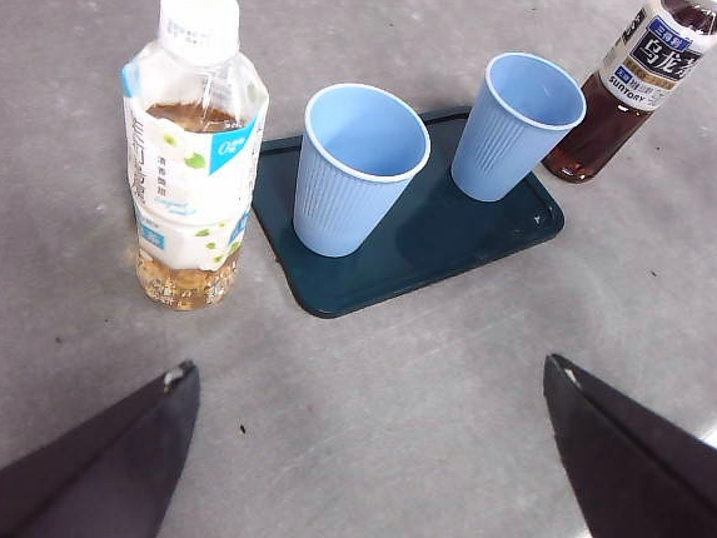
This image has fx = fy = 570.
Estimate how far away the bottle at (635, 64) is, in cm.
46.2
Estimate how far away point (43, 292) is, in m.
0.35
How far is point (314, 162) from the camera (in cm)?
35.0
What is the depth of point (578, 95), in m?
0.46
